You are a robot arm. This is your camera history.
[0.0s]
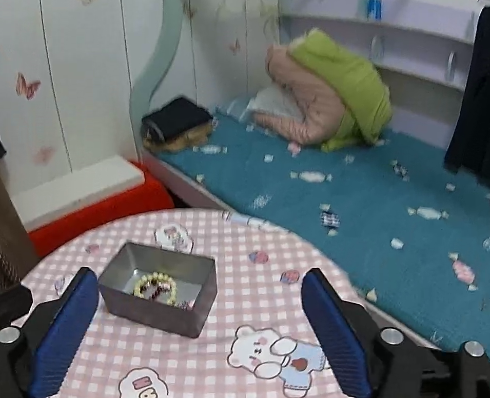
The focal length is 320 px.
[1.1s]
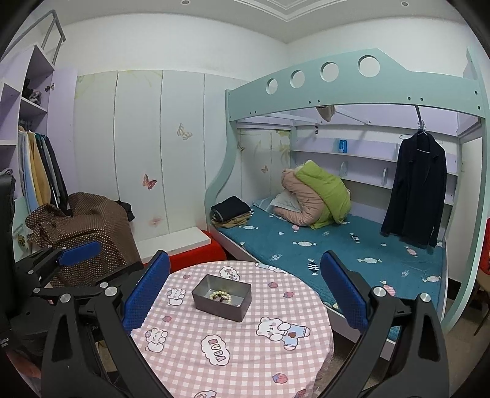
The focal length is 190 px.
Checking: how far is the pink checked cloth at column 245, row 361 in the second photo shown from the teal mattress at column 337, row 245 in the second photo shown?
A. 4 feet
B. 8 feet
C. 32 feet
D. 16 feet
A
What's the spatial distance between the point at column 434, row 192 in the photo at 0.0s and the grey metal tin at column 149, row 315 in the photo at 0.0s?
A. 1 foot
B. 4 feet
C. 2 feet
B
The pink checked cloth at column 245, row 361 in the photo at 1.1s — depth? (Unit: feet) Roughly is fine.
1 foot.
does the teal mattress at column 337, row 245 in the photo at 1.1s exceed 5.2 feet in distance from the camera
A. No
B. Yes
A
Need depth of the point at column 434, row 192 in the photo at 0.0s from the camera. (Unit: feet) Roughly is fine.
4 feet.
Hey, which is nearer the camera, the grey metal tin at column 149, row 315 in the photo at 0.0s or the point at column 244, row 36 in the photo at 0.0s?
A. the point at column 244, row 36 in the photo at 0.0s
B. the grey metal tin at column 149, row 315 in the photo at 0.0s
B
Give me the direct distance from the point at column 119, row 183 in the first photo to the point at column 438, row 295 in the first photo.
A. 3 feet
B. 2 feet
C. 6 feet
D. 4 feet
D
